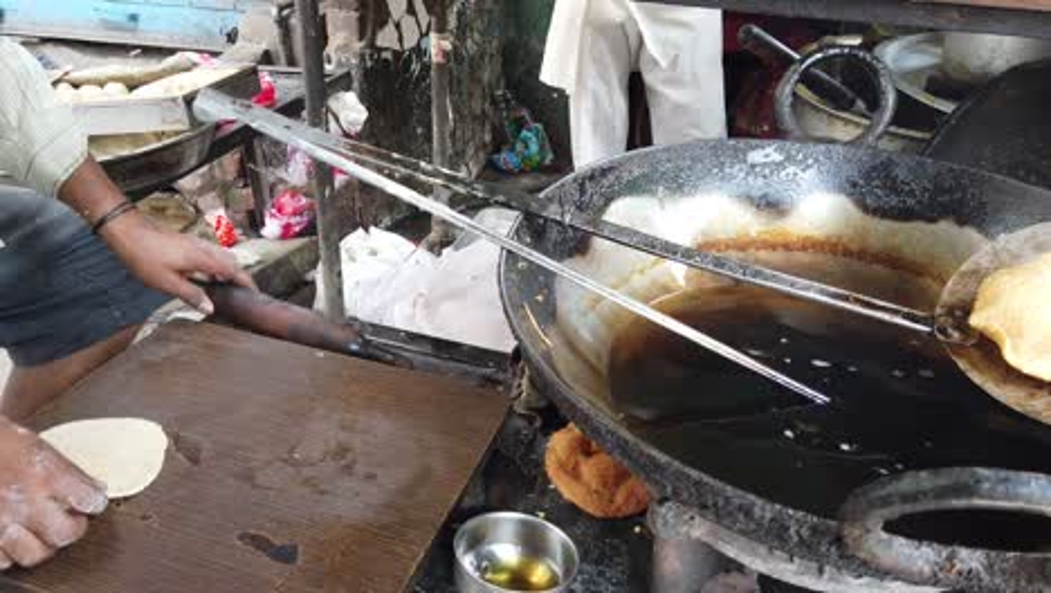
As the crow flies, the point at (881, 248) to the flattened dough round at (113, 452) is 77 cm.
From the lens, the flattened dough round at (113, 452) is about 109 cm away.
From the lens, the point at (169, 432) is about 113 cm away.
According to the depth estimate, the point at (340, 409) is 117 cm from the camera.
